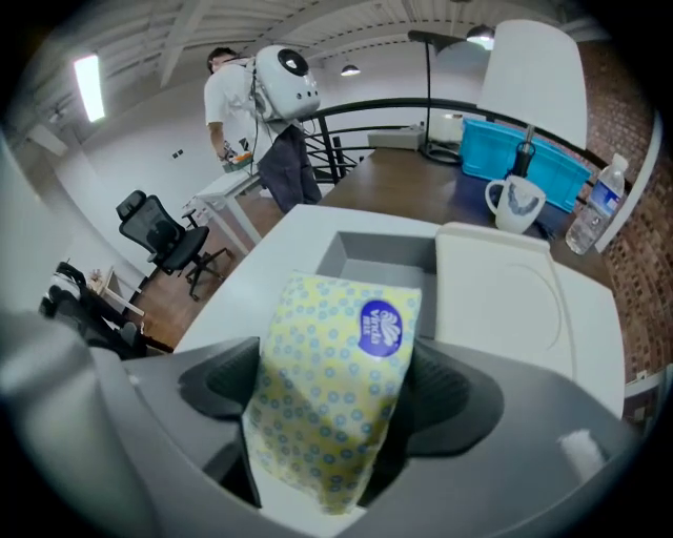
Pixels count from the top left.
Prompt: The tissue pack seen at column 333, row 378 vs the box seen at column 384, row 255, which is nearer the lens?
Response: tissue pack

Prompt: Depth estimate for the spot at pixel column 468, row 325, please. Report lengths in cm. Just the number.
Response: 8.8

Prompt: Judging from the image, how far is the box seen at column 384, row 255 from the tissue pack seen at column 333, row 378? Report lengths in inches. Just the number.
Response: 6.4

